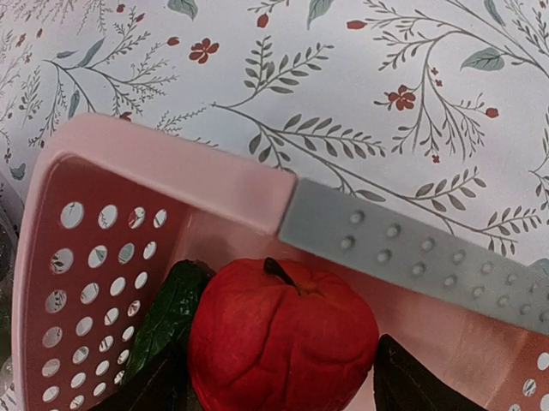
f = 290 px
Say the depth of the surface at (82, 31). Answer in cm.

about 16.4 cm

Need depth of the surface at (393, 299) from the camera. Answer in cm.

about 11.9 cm

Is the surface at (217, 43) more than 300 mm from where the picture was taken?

no

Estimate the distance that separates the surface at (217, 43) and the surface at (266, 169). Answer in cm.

about 12.9 cm

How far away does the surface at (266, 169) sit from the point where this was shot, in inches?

about 1.9 in

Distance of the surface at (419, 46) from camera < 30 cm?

yes

